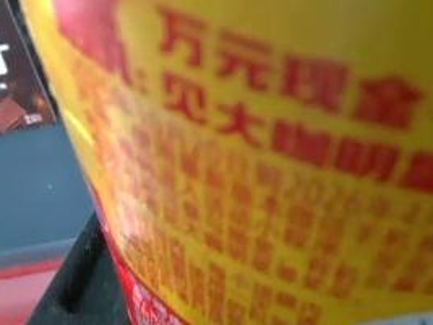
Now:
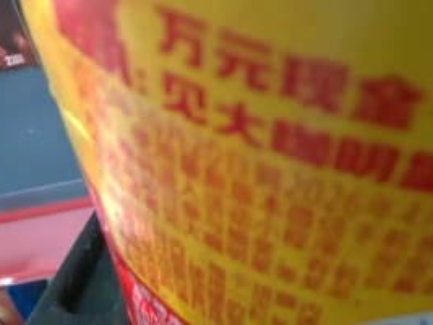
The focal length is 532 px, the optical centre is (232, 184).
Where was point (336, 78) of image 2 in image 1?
on the gripper
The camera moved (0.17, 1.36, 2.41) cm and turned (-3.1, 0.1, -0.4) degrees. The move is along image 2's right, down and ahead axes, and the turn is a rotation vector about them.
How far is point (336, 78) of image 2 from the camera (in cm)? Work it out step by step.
Same point in image 1: it moves with the camera, so can't triangulate
Depth by eye ≈ 3.3 cm
